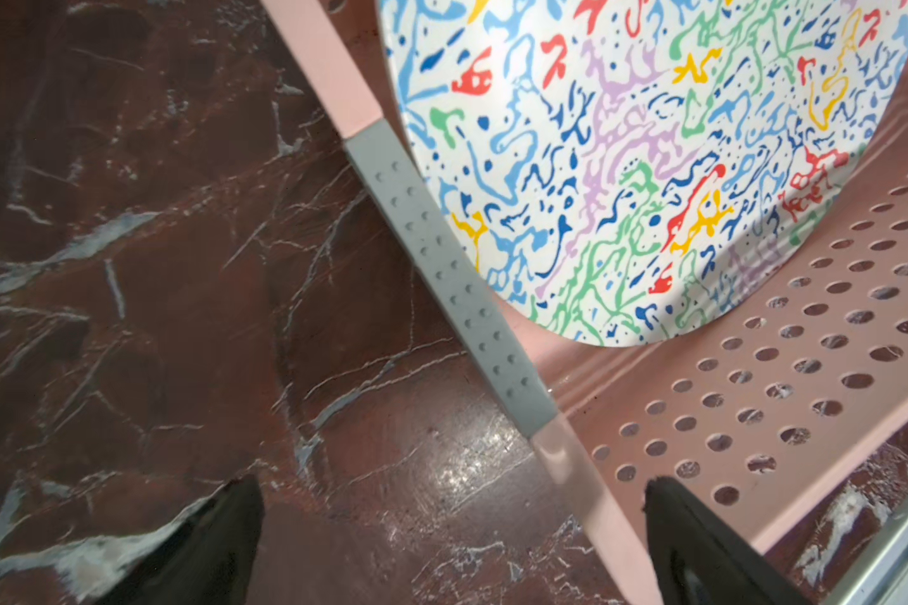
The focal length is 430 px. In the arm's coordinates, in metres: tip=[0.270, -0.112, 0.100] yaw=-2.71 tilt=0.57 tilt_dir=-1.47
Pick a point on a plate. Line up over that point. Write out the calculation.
Plate: pixel (648, 41)
Where the gripper would land: (409, 396)
Error right in the picture ~ 0.081 m
Error up in the picture ~ 0.125 m
Picture right, in the arm's axes = (cos(yaw), sin(yaw)) = (cos(-2.71), sin(-2.71)) = (-0.908, -0.418)
Picture up, in the arm's axes = (-sin(yaw), cos(yaw)) = (0.418, -0.908)
Move = error right * picture right + error up * picture up = 0.081 * (-0.908, -0.418) + 0.125 * (0.418, -0.908) = (-0.021, -0.147) m
Goal = tip + move = (0.270, -0.112) + (-0.021, -0.147) = (0.249, -0.259) m
Length of the move = sqrt((-0.021)**2 + (-0.147)**2) = 0.148 m
Lined up before moving (within 0.02 m)? 0.148 >= 0.02, so no
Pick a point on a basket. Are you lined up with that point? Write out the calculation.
Basket: pixel (753, 407)
Where the gripper would land: (409, 396)
Error right in the picture ~ 0.118 m
Error up in the picture ~ 0.002 m
Picture right, in the arm's axes = (cos(yaw), sin(yaw)) = (cos(-2.71), sin(-2.71)) = (-0.908, -0.418)
Picture up, in the arm's axes = (-sin(yaw), cos(yaw)) = (0.418, -0.908)
Move = error right * picture right + error up * picture up = 0.118 * (-0.908, -0.418) + 0.002 * (0.418, -0.908) = (-0.106, -0.051) m
Goal = tip + move = (0.270, -0.112) + (-0.106, -0.051) = (0.164, -0.163) m
Length of the move = sqrt((-0.106)**2 + (-0.051)**2) = 0.118 m
Lined up (within 0.02 m)? 0.118 >= 0.02, so no
